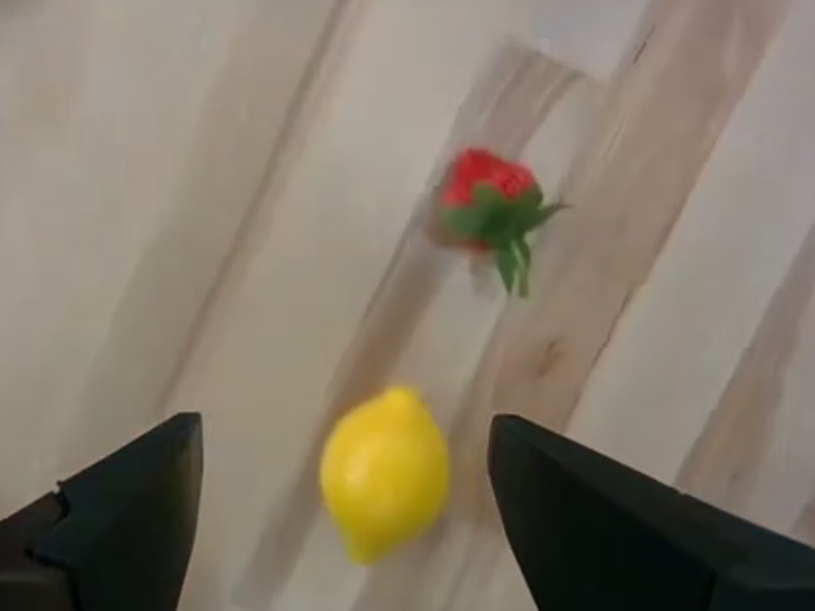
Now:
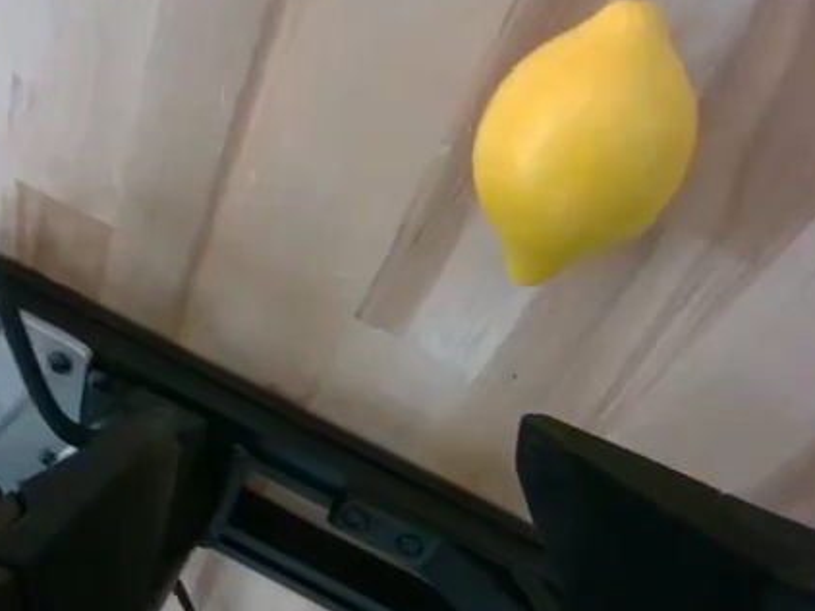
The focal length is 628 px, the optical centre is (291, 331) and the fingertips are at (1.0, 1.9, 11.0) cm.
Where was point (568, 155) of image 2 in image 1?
[378, 476]
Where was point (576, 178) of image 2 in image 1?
[385, 490]
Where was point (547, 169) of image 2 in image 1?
[366, 485]
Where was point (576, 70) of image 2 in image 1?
[376, 426]
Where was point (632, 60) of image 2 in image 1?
[405, 421]
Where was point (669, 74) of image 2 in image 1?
[427, 426]
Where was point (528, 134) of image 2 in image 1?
[352, 464]
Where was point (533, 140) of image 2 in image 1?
[356, 468]
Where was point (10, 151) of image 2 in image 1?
out of view
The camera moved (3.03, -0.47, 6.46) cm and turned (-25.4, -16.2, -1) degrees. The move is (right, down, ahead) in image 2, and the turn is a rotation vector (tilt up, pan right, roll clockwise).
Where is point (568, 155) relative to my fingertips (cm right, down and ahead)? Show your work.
Same point in image 1: (378, 476)
Lens distortion: small
Corrected for the turn = (378, 476) rotated by (25.4, 16.2, 1) degrees = (574, 195)
Shift in y = 195 − 155 = 40 px
Pixels from centre = 195 − 331 = -136 px
Depth = (focal length × move down − pixels from centre × move ahead) / shift = (628 × (-0.47) − (-136) × 6.46) / 40 = (-295.16 − (-878.56)) / 40 = 583.4 / 40 = 14.6 cm
Right of the camera = (x − centre x) × depth / focal length = (568 − 291) × 14.6 / 628 = 6.4 cm
Down from the camera = (y − centre y) × depth / focal length = (155 − 331) × 14.6 / 628 = -4.1 cm
Offset = (right, down, depth) − fingertips = (6.4, -4.1, 14.6) − (1.0, 1.9, 11.0) = (5.4, -6.0, 3.6) cm
Between the fingers? no
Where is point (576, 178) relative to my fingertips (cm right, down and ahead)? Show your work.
Same point in image 1: (385, 490)
Lens distortion: small
Corrected for the turn = (385, 490) rotated by (25.4, 16.2, 1) degrees = (580, 210)
Shift in y = 210 − 178 = 32 px
Pixels from centre = 210 − 331 = -121 px
Depth = (focal length × move down − pixels from centre × move ahead) / shift = (628 × (-0.47) − (-121) × 6.46) / 32 = (-295.16 − (-781.66)) / 32 = 486.5 / 32 = 15.2 cm
Right of the camera = (x − centre x) × depth / focal length = (576 − 291) × 15.2 / 628 = 6.9 cm
Down from the camera = (y − centre y) × depth / focal length = (178 − 331) × 15.2 / 628 = -3.7 cm
Offset = (right, down, depth) − fingertips = (6.9, -3.7, 15.2) − (1.0, 1.9, 11.0) = (5.9, -5.6, 4.2) cm
Between the fingers? no
